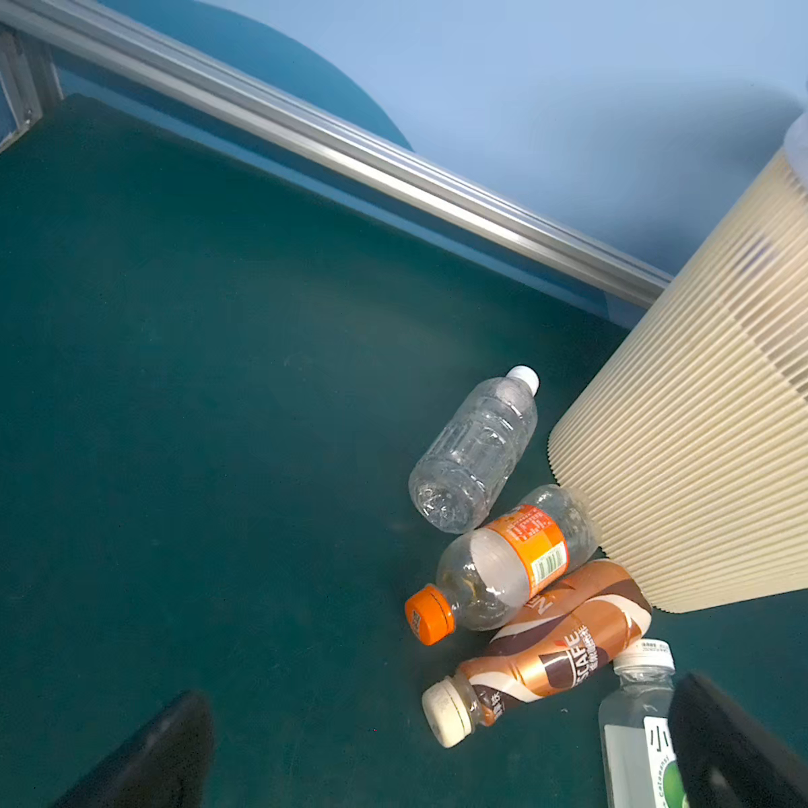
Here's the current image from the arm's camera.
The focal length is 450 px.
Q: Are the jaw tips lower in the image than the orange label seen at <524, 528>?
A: Yes
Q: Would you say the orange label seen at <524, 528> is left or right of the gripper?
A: Right
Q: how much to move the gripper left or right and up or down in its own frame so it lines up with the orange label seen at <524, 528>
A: 65 millimetres right; 101 millimetres down
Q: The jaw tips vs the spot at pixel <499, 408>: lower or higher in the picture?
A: Lower
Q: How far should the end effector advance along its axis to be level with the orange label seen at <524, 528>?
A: 185 millimetres
